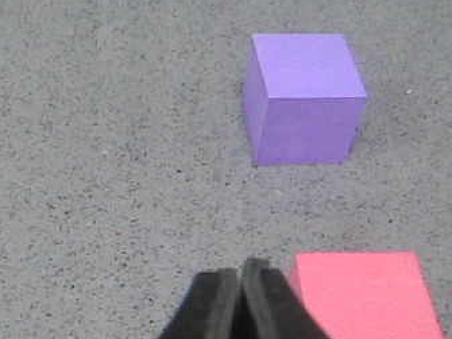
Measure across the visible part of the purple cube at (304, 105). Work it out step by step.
True size ≈ 8.2 cm
Endpoints: (304, 34), (304, 162)
Apparent size = 162 - 34 = 128 px
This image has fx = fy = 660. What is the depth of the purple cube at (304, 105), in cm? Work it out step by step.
Depth = focal length * true size / apparent size = 660 * 8.2 / 128 = 42.3 cm
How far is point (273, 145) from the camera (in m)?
0.414
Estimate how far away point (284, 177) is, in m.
0.421
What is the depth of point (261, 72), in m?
0.400
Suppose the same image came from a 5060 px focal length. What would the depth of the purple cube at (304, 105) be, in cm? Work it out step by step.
Depth = focal length * true size / apparent size = 5060 * 8.2 / 128 = 324.2 cm
